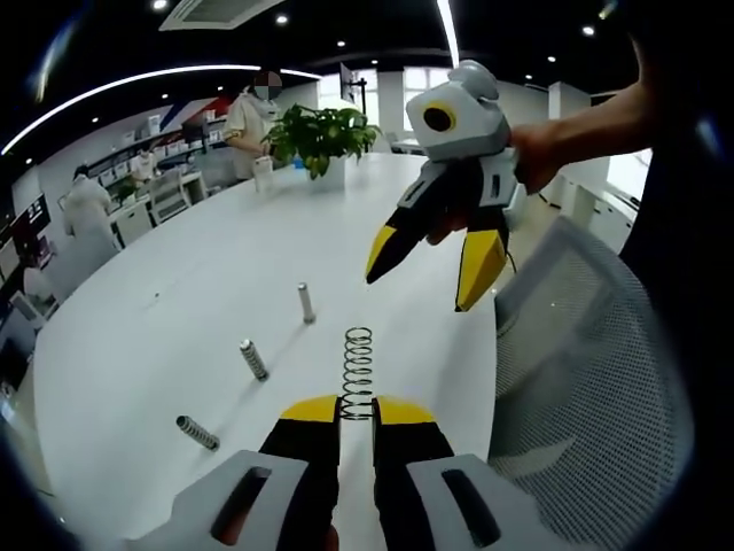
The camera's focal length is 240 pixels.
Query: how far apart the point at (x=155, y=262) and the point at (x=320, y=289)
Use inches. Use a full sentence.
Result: The point at (x=155, y=262) and the point at (x=320, y=289) sit about 20.8 inches from each other.
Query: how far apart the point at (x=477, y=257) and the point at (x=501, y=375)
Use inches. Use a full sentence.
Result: The point at (x=477, y=257) and the point at (x=501, y=375) sit about 9.5 inches from each other.
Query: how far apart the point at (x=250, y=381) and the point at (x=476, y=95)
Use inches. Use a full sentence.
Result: The point at (x=250, y=381) and the point at (x=476, y=95) sit about 13.7 inches from each other.
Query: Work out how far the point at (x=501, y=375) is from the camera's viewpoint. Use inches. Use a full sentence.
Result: Measured from the camera, the point at (x=501, y=375) is 11.0 inches away.
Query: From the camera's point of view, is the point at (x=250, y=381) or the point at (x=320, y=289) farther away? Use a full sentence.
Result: Of the pair the point at (x=320, y=289) and the point at (x=250, y=381), the one farther out is the point at (x=320, y=289).
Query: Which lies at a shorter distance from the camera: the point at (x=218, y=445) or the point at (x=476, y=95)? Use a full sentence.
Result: Of the point at (x=218, y=445) and the point at (x=476, y=95), the lower depth value goes to the point at (x=476, y=95).
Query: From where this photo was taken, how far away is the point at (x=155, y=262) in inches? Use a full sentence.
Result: Measured from the camera, the point at (x=155, y=262) is 19.4 inches away.
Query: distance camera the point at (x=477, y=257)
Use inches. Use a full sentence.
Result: In camera coordinates, the point at (x=477, y=257) has a depth of 5.1 inches.
